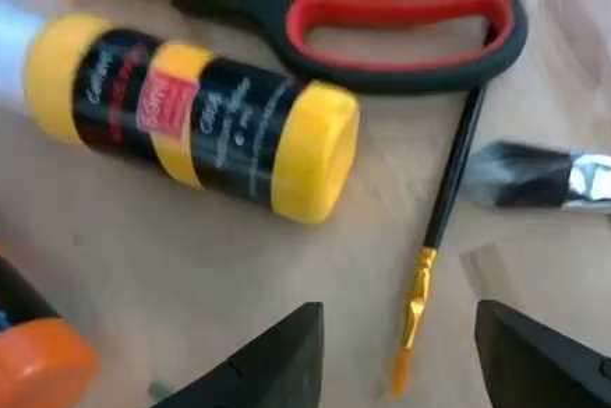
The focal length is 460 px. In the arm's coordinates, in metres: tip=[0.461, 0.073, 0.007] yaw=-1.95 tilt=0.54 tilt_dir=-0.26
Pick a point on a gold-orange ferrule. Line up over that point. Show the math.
Gold-orange ferrule: pixel (413, 302)
Spot straight below the gripper: (412, 327)
Error right in the image: about 0.001 m
Error up in the image: about 0.007 m
Image right, in the arm's axes = (cos(yaw), sin(yaw)) = (cos(-1.95), sin(-1.95)) = (-0.370, -0.929)
Image up, in the arm's axes = (-sin(yaw), cos(yaw)) = (0.929, -0.370)
Move = error right * image right + error up * image up = 0.001 * (-0.370, -0.929) + 0.007 * (0.929, -0.370) = (0.006, -0.004) m
Target = tip + move = (0.461, 0.073) + (0.006, -0.004) = (0.467, 0.069) m
Length of the move = sqrt(0.006^2 + (-0.004)^2) = 0.007 m
Lined up already (within 0.02 m)? 0.007 < 0.02, so yes
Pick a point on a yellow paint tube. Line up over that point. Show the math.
Yellow paint tube: pixel (161, 104)
Spot straight below the gripper: (412, 327)
Error right in the image: about -0.056 m
Error up in the image: about 0.049 m
Image right, in the arm's axes = (cos(yaw), sin(yaw)) = (cos(-1.95), sin(-1.95)) = (-0.370, -0.929)
Image up, in the arm's axes = (-sin(yaw), cos(yaw)) = (0.929, -0.370)
Move = error right * image right + error up * image up = -0.056 * (-0.370, -0.929) + 0.049 * (0.929, -0.370) = (0.066, 0.034) m
Target = tip + move = (0.461, 0.073) + (0.066, 0.034) = (0.527, 0.107) m
Length of the move = sqrt(0.066^2 + 0.034^2) = 0.074 m
Lined up already (within 0.02 m)? 0.074 >= 0.02, so no
